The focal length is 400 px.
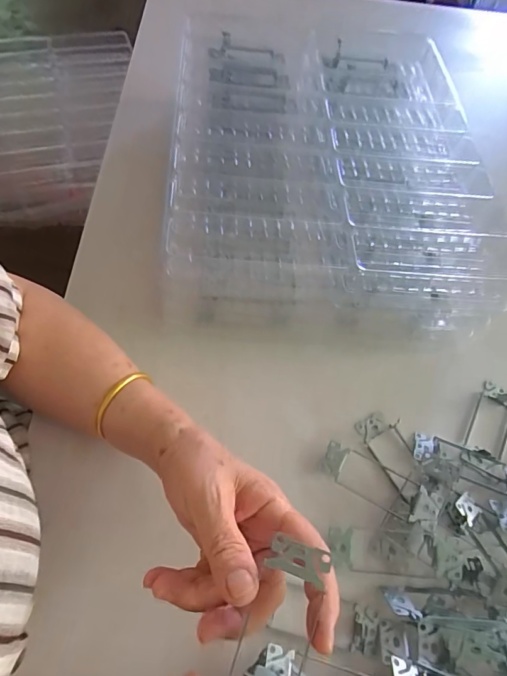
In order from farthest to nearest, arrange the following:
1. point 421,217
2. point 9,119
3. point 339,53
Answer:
1. point 9,119
2. point 339,53
3. point 421,217

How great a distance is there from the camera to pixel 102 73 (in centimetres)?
86.2

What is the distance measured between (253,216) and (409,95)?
341mm

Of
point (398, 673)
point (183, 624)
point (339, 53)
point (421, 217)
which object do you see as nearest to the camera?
point (398, 673)

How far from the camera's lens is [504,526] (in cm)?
37.1

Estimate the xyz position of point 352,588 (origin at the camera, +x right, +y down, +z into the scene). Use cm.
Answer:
(8.2, 21.1, 33.5)

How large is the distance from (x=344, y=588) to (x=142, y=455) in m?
0.204

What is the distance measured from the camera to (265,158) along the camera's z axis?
1.496ft

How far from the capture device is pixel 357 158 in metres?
0.456

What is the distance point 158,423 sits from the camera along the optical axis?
30.5 centimetres

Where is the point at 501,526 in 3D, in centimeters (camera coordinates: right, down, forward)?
(22.2, 17.1, 37.2)

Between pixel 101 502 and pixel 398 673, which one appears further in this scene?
pixel 101 502

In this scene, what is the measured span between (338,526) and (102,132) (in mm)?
742

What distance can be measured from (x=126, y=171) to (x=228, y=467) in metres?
0.433

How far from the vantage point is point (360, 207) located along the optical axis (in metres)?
0.432

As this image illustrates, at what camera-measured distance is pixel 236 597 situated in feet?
0.696

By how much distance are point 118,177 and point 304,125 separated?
0.249 meters

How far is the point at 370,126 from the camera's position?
19.55 inches

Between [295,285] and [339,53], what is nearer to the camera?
[295,285]

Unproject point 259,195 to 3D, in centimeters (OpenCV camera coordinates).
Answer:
(0.5, -14.9, 42.0)

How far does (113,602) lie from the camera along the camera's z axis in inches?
12.28

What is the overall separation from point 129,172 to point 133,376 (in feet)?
1.066

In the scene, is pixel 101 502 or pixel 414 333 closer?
pixel 101 502
